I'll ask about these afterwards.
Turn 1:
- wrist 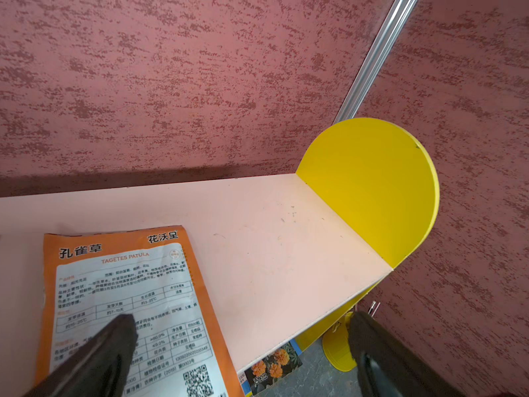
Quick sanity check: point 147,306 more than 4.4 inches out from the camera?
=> yes
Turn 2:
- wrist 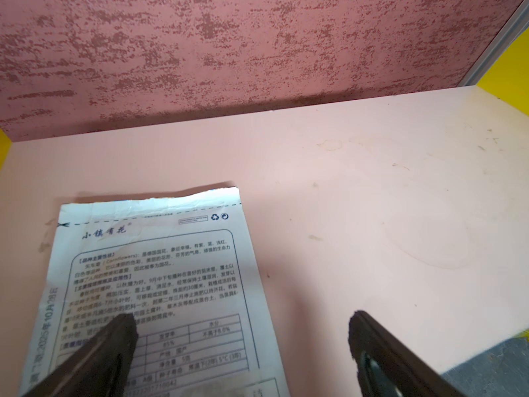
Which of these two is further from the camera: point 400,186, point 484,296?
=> point 400,186
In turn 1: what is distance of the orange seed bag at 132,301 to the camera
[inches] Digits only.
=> 6.0
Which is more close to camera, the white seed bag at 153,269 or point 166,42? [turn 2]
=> white seed bag at 153,269
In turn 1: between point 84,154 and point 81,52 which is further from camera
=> point 84,154
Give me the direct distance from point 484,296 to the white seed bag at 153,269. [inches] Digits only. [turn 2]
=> 7.0
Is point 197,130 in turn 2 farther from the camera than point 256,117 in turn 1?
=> no
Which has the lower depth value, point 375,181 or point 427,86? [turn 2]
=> point 375,181
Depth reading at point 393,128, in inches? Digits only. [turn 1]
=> 11.4
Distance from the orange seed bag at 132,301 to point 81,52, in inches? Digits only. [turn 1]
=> 10.9
